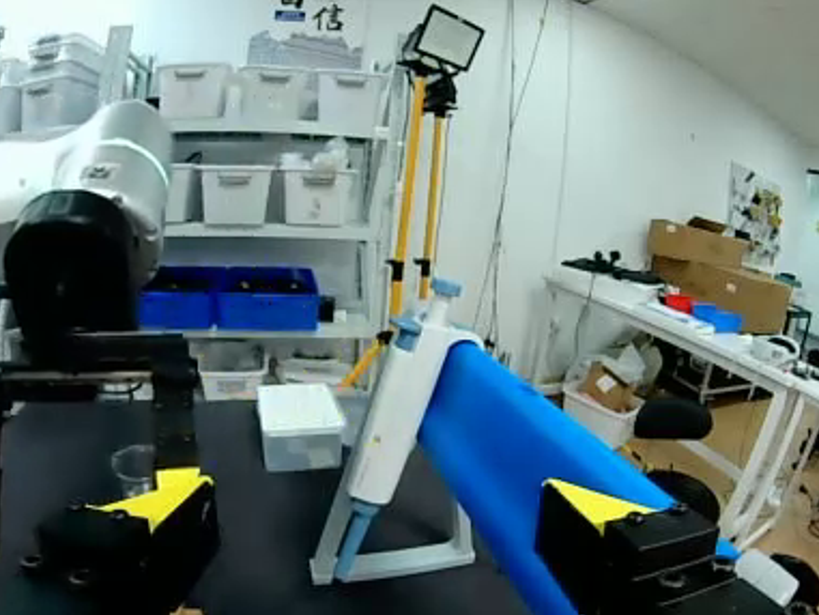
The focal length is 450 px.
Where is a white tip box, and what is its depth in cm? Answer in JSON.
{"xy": [302, 416], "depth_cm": 57.3}
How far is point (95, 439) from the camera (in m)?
0.557
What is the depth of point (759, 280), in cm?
223.4
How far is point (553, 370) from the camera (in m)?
2.883
